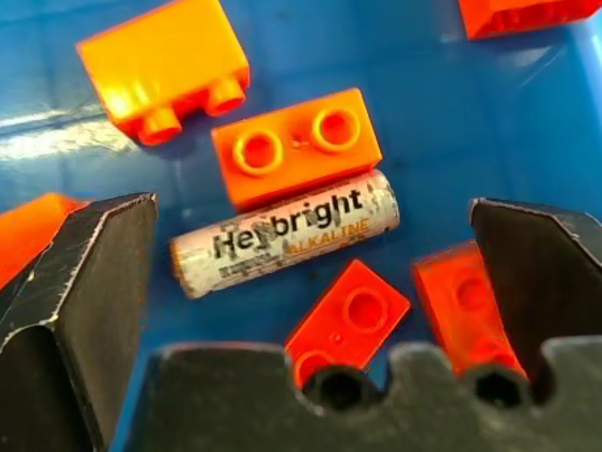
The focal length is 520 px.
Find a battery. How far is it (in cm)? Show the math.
Pixel: (285, 233)
Edge pixels: (174, 272), (394, 196)
Size in the image = sqrt((394 - 174)^2 + (272 - 196)^2) = 233 px
Real size: about 4.9 cm
Depth = focal length * real size / size in the image = 520 * 4.9 / 233 = 10.9 cm
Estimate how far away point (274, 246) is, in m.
0.11
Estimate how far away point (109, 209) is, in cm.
8.8
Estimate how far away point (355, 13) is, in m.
0.13
